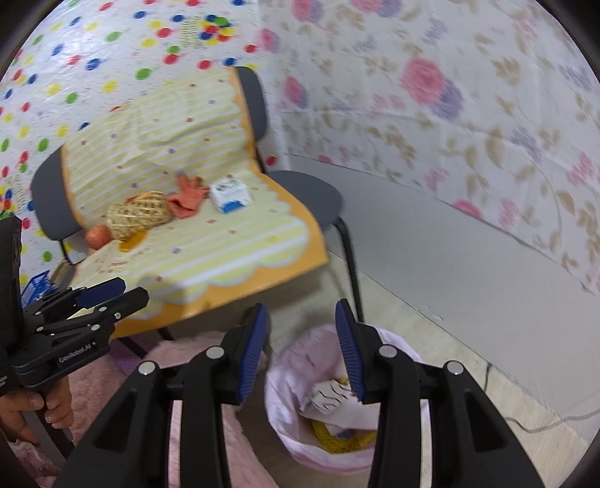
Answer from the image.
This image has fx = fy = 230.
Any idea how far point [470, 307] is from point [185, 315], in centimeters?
My estimate is 67 centimeters.
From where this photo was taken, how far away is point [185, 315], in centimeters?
The depth is 30 centimeters.
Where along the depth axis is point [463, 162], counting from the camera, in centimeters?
It's 36 centimeters away.
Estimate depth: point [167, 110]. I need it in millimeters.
Close to 458 millimeters.
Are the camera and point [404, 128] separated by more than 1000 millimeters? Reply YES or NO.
NO.
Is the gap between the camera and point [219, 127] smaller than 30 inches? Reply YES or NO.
YES.
